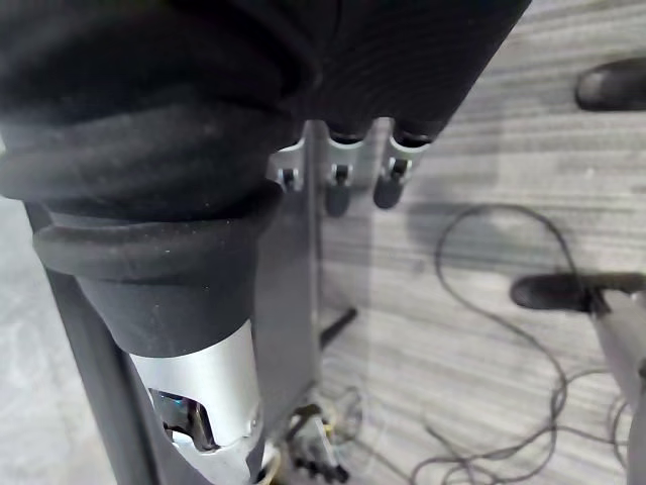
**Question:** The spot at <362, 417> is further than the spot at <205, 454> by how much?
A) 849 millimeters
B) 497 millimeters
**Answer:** A

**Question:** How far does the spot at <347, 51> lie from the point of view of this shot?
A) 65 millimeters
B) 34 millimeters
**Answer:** A

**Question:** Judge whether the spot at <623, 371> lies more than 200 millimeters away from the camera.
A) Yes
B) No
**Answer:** A

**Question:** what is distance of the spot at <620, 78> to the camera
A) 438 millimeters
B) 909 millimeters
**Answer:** A

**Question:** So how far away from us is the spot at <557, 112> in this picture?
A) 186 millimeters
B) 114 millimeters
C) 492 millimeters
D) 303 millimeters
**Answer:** C

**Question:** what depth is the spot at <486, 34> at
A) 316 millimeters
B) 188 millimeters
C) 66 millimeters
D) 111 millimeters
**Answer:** C

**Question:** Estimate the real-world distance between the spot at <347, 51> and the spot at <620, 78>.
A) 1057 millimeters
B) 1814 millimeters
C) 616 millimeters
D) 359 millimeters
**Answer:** C

